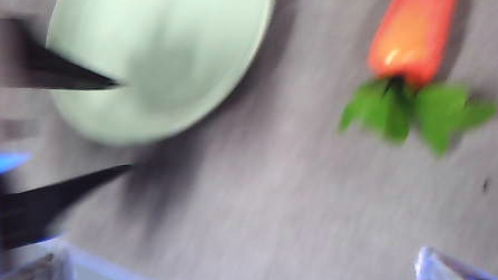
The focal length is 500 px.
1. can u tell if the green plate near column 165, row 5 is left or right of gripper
left
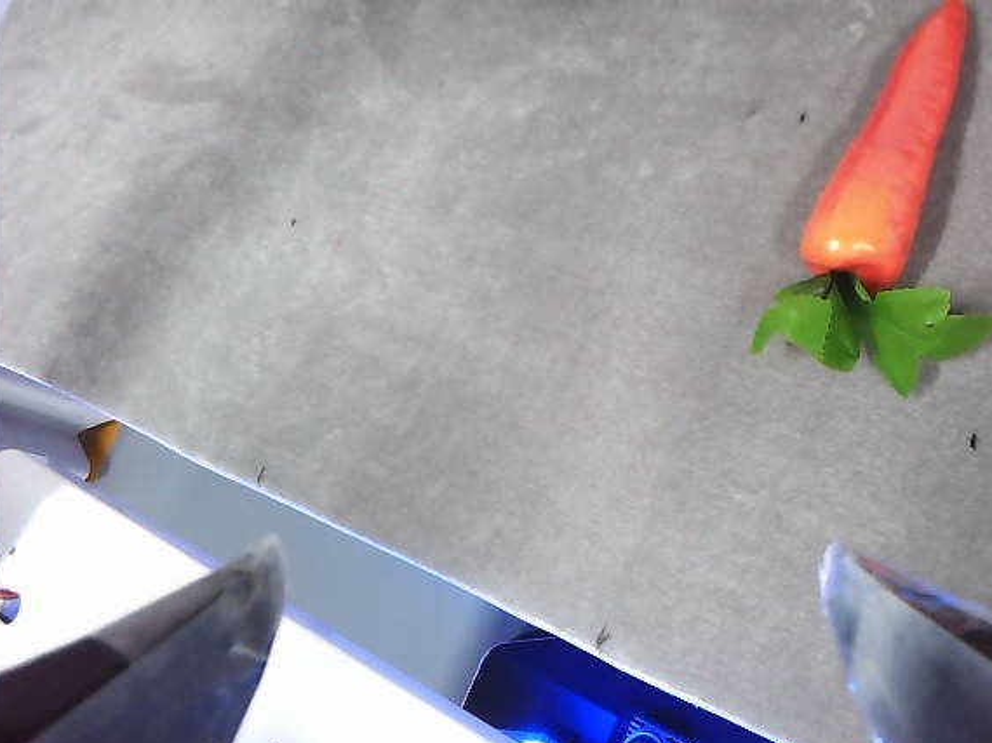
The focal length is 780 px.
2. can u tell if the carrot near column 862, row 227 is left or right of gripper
right
